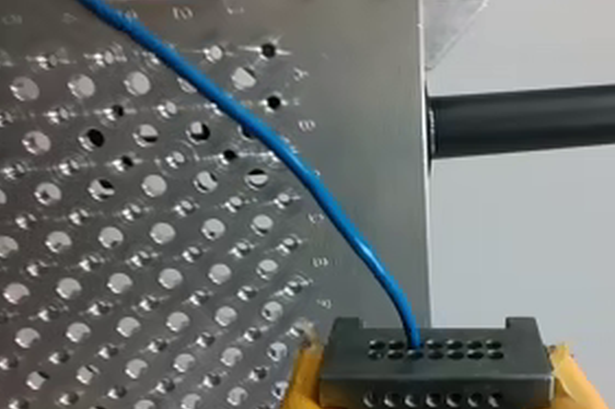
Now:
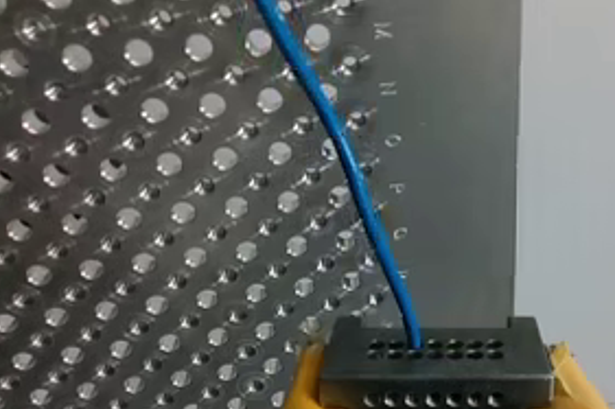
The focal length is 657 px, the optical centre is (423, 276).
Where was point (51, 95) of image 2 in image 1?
out of view
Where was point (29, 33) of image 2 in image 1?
out of view
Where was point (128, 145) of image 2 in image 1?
out of view
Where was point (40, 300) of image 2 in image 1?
out of view
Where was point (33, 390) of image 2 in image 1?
out of view
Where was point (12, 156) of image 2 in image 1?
out of view
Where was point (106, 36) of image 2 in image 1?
out of view
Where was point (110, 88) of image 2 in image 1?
out of view
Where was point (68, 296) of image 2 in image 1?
out of view
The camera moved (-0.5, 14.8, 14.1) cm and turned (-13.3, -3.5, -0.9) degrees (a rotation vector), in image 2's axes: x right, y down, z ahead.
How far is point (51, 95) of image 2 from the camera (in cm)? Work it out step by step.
Same point in image 1: out of view, so can't triangulate
Depth: about 22.7 cm
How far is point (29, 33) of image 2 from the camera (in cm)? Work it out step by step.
Same point in image 1: out of view, so can't triangulate
Depth: about 21.5 cm
